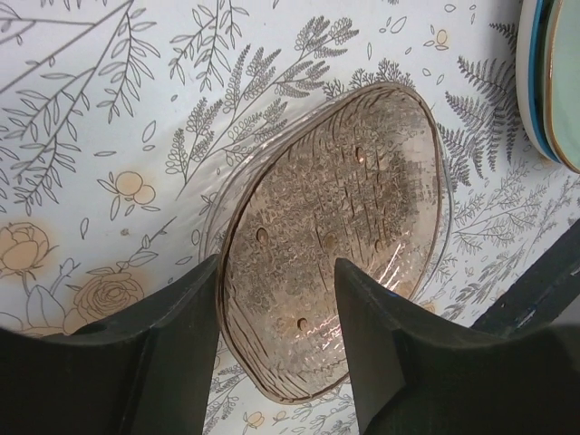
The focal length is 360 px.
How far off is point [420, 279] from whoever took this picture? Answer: ~22.7 cm
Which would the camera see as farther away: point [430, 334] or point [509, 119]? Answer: Point [509, 119]
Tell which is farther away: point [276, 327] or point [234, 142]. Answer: Point [276, 327]
